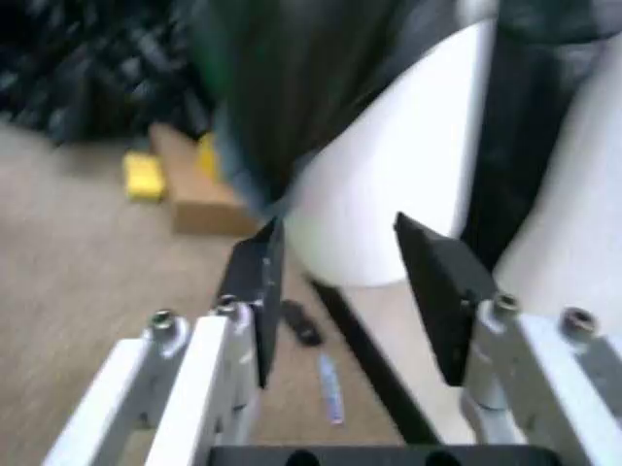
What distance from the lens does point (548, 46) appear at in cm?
33.1

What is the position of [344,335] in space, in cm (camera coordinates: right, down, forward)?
(7.1, 14.3, 61.6)

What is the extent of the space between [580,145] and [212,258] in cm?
57.7

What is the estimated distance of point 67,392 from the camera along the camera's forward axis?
360 millimetres

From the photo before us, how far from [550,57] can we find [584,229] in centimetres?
14.6

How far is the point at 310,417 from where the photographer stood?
0.475 m

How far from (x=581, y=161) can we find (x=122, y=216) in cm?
70.7

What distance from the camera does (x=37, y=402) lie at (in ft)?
1.125

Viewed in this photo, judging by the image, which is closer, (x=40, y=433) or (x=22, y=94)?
(x=40, y=433)

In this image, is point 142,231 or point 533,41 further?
point 142,231

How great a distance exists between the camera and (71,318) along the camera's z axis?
42.3 centimetres

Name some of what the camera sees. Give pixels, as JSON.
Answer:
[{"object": "trash bin", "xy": [389, 194]}]

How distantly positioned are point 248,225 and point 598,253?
1.935ft

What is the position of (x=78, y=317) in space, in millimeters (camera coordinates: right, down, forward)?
(-311, 83, 428)

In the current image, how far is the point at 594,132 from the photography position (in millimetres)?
343

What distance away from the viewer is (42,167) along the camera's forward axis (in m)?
0.606

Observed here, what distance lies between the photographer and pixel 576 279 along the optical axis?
354 mm

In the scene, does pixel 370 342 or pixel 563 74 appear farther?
pixel 370 342
